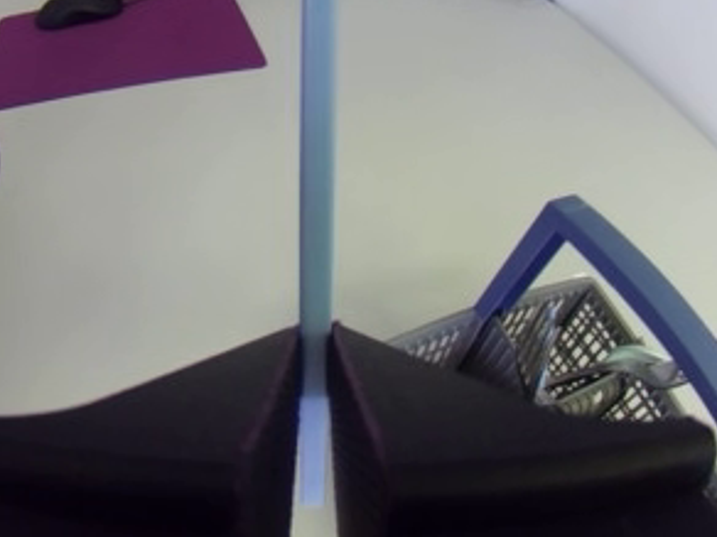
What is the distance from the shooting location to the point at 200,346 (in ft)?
1.252

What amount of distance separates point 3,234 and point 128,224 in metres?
0.116

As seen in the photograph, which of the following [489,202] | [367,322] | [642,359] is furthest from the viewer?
[489,202]

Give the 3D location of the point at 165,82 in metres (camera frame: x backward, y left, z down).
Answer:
(-0.569, 0.214, -0.205)

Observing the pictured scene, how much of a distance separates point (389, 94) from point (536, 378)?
41.9cm

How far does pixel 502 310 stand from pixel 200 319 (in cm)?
22.0

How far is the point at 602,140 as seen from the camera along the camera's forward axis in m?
0.614

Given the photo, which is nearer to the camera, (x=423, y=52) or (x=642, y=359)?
(x=642, y=359)

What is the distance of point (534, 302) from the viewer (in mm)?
303

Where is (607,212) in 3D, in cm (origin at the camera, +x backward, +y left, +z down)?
(-53.3, -25.7, -5.1)

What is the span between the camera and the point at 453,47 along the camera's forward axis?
0.699 m

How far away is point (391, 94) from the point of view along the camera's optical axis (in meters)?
0.608

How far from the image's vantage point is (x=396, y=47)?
2.219 feet

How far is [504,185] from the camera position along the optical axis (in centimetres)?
53.5

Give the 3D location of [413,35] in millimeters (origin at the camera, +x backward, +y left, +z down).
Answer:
(-706, -78, -313)

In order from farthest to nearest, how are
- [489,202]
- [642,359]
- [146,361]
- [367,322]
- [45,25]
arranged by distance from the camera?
[45,25] → [489,202] → [367,322] → [146,361] → [642,359]

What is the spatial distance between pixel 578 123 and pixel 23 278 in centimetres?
61.4

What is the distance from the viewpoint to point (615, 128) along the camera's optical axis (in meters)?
0.636

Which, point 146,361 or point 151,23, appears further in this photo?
point 151,23

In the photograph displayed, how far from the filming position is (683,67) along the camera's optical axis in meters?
0.679

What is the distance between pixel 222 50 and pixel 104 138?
0.670 feet

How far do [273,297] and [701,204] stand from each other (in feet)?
1.627
